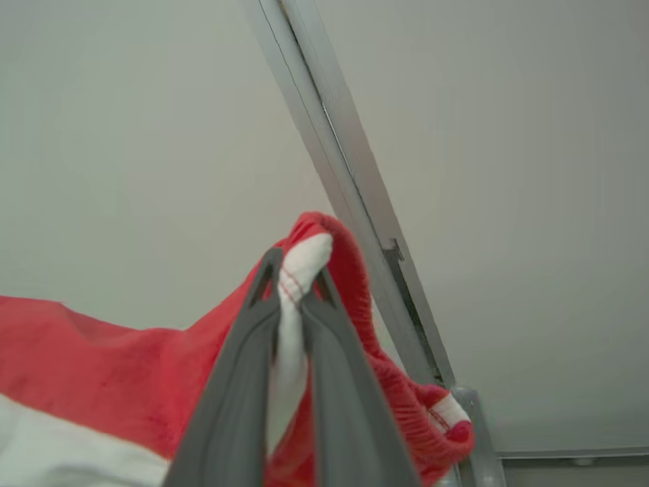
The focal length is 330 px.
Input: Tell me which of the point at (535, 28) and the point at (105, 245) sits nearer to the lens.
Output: the point at (535, 28)
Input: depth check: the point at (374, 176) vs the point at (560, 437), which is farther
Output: the point at (560, 437)
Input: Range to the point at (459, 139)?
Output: ~38.5 centimeters
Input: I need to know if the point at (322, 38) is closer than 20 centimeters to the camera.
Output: no
